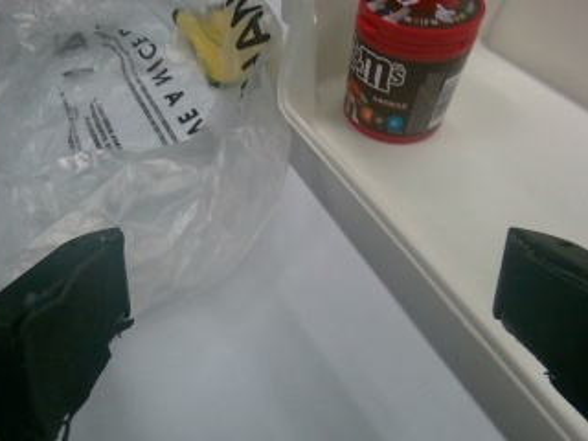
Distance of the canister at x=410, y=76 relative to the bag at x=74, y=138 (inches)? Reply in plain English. The segment joining the bag at x=74, y=138 and the canister at x=410, y=76 has a length of 7.9 inches.
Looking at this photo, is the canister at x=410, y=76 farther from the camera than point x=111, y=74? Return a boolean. False
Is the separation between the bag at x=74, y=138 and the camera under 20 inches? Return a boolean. True
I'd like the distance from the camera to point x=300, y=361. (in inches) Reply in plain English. The distance between the lens and point x=300, y=361 is 6.7 inches.
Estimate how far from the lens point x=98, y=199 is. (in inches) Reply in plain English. Point x=98, y=199 has a depth from the camera of 7.0 inches.
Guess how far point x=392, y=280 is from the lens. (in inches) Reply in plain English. In camera coordinates, point x=392, y=280 has a depth of 7.7 inches.
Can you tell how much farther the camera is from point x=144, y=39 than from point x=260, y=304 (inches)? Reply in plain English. Behind point x=260, y=304, at a greater camera distance, sits point x=144, y=39, by 4.1 inches.
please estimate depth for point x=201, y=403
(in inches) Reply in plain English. Point x=201, y=403 is at a depth of 6.3 inches.
